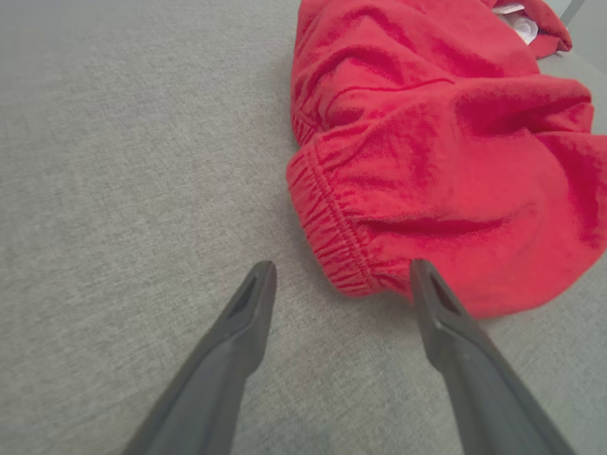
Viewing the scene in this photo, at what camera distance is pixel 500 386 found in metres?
0.06

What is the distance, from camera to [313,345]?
12.7cm

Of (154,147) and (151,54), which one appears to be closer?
(154,147)

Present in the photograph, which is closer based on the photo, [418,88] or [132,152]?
[418,88]

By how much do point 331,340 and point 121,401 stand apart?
7.0cm

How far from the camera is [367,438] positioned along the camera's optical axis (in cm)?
11.4

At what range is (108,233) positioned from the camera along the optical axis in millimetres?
137

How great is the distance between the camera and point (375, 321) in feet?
0.45

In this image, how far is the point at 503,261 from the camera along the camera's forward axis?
120mm

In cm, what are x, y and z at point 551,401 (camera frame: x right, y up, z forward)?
(11.4, -8.1, 13.6)

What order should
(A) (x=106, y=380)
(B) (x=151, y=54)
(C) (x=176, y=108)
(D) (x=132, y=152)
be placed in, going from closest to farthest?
(A) (x=106, y=380)
(D) (x=132, y=152)
(C) (x=176, y=108)
(B) (x=151, y=54)

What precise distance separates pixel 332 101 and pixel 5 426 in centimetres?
15.0

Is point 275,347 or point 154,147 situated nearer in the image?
point 275,347

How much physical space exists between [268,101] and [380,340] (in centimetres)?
15.0

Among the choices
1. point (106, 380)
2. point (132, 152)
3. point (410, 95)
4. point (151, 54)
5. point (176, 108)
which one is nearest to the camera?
point (106, 380)

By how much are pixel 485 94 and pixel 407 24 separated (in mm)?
56

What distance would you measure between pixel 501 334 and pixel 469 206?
75 mm

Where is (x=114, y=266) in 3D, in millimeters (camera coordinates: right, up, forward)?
(-67, -14, 130)

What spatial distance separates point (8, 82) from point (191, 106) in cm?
8.5

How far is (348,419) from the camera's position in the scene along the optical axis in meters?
0.12

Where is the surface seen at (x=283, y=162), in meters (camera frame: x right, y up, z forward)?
(-0.010, 0.033, 0.177)

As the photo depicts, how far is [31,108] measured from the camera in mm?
171

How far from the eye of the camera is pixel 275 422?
0.11 meters
